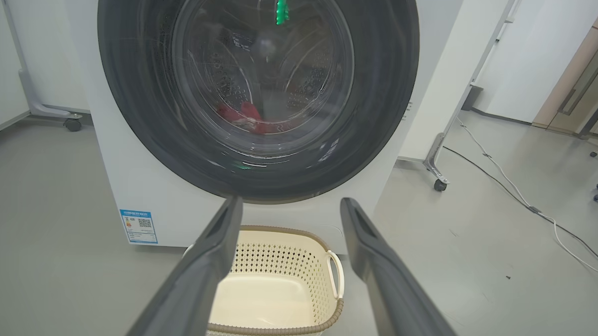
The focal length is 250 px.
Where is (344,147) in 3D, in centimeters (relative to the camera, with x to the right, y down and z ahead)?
(8.3, -3.6, 44.6)

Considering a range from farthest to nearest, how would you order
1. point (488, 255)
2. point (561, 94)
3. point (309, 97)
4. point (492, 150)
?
point (561, 94)
point (492, 150)
point (488, 255)
point (309, 97)

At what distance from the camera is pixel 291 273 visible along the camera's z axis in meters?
0.59

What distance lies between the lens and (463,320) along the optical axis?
59.2cm

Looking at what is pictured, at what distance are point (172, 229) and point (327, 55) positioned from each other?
49.4 cm

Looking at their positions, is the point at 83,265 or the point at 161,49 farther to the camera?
the point at 83,265

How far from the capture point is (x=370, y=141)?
1.431 ft

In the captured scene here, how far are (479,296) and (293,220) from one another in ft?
1.93

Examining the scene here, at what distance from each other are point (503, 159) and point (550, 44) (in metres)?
1.83

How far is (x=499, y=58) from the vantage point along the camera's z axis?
2624 mm

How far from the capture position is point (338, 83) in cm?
43.5

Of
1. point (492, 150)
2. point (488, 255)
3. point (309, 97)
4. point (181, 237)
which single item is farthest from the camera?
point (492, 150)

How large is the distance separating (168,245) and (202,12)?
53.9 cm

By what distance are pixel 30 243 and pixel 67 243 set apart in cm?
8.3

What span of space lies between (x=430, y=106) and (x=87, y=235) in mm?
1322

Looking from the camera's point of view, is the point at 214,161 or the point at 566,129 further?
the point at 566,129

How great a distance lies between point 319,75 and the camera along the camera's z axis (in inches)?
17.53

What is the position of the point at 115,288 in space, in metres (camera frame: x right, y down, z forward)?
(-0.400, 0.261, 0.499)

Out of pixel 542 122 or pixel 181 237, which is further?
pixel 542 122

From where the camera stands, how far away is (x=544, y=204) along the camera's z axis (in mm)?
1262

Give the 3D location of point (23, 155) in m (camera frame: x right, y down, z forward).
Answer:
(-0.988, -0.047, 0.819)

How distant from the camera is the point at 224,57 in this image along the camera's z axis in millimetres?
439

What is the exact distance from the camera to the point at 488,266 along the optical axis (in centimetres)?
78.2
